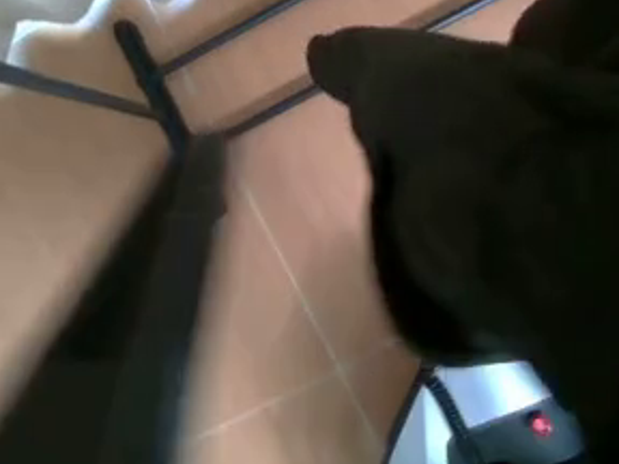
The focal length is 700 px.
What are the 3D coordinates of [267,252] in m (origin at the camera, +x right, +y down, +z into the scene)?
(-0.074, 0.034, 1.310)

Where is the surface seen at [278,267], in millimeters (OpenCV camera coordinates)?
(-55, 62, 1309)

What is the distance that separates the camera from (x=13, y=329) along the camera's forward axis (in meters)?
1.396

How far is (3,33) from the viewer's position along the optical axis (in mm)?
1278

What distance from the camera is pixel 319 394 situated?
4.292 ft

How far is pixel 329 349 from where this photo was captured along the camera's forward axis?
4.271 ft

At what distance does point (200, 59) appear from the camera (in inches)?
51.40

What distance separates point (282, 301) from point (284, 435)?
0.797 ft

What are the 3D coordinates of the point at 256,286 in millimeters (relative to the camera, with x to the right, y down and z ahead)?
(-94, 98, 1317)

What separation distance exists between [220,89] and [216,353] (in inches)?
19.23

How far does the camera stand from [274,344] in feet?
4.322

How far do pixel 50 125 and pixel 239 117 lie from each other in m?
0.378

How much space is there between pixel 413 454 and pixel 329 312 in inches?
13.42

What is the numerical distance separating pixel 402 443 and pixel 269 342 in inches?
14.60

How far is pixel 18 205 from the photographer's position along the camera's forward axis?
1387 millimetres

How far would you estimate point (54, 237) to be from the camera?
1376 mm

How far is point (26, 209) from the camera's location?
1383 mm

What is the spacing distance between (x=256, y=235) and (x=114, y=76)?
1.329 ft
